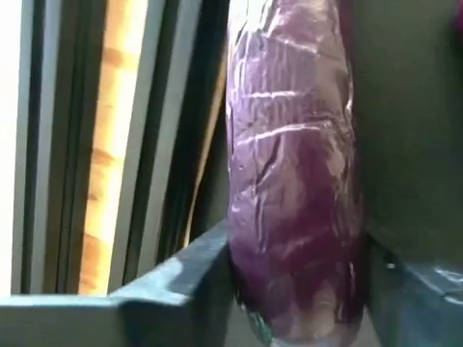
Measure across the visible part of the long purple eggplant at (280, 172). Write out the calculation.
Physical span: about 3.1 cm
Edges: (229, 174), (355, 170)
Span in the image = sqrt((355 - 229)^2 + (174 - 170)^2) = 126 px
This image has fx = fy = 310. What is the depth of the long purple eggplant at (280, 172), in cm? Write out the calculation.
Distance = focal length * physical span / span in the image = 310 * 3.1 / 126 = 7.6 cm
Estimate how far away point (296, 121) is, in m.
0.073
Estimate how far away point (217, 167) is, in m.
0.126
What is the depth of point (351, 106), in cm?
7.7
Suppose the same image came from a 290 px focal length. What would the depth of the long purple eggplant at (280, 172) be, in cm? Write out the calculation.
Distance = focal length * physical span / span in the image = 290 * 3.1 / 126 = 7.1 cm
